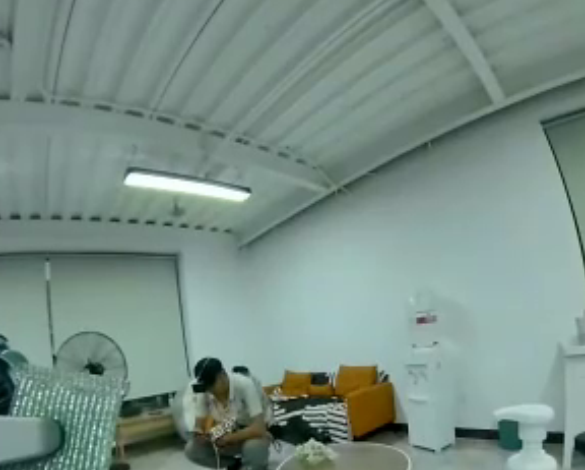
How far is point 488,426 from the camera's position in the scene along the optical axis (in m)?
1.948

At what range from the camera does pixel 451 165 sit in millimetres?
2741

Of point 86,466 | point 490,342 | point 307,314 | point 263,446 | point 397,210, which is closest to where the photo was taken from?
point 86,466

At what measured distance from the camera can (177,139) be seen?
2487mm

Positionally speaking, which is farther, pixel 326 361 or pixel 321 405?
pixel 326 361

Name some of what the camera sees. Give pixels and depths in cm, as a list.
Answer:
- bubble wrap (55, 456): 12.8 cm

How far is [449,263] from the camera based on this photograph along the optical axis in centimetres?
258.2

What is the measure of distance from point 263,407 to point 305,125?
2.381 meters

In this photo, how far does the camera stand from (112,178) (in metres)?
2.942

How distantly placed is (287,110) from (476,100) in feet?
5.120

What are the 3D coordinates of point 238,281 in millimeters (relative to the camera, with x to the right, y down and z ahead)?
(-808, 675, 4555)

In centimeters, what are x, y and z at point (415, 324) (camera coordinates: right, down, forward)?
(104.3, 69.4, 240.3)

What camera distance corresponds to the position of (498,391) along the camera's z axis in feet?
6.542

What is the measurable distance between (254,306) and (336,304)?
4.878ft

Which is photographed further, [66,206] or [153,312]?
[153,312]

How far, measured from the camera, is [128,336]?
11.143 ft

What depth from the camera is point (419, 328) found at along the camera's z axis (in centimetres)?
237.2

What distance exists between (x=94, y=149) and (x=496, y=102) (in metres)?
3.290
